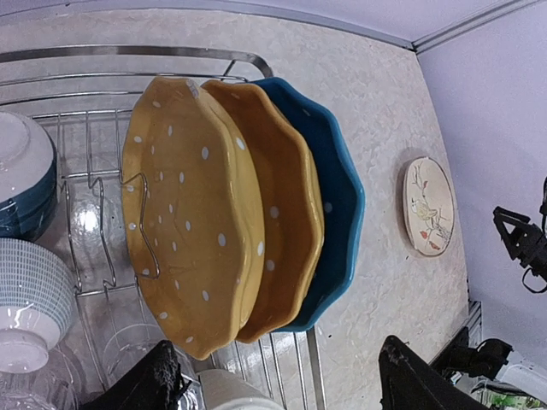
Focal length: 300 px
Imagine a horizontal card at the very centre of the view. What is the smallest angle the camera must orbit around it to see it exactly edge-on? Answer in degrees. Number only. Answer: 58
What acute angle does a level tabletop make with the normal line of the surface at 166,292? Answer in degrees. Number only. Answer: 13
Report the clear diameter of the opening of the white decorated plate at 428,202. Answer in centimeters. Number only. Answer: 17.7
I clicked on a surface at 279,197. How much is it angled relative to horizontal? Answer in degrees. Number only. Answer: 80
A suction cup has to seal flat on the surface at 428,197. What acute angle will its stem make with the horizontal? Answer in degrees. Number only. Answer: 87
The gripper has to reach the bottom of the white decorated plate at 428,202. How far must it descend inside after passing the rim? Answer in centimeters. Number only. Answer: 1.5
